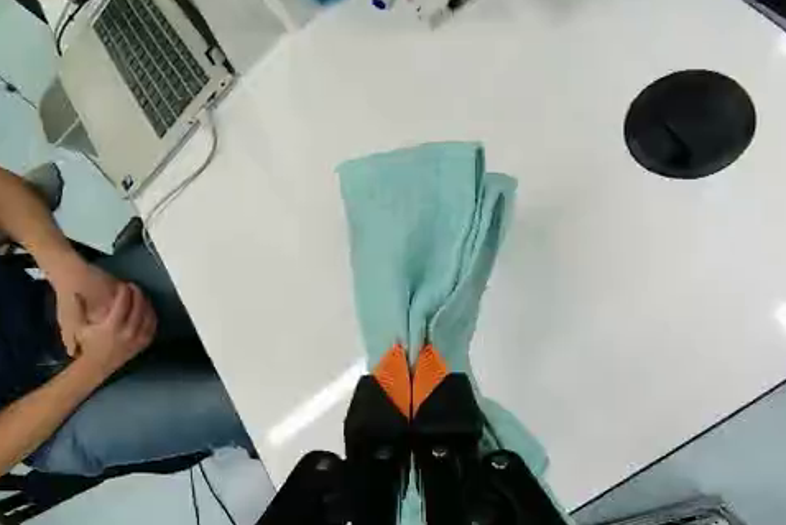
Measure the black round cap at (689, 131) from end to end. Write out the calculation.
Real span ≈ 9.0 cm
Endpoints: (689, 69), (689, 178)
Span in pixels = 178 - 69 = 109 px
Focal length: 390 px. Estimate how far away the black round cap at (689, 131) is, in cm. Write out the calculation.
Distance = focal length * real span / span in pixels = 390 * 9.0 / 109 = 32.2 cm
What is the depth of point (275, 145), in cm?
45.7
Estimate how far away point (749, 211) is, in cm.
29.1
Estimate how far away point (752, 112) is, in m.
0.296
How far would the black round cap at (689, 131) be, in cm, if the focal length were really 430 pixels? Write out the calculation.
Distance = focal length * real span / span in pixels = 430 * 9.0 / 109 = 35.5 cm
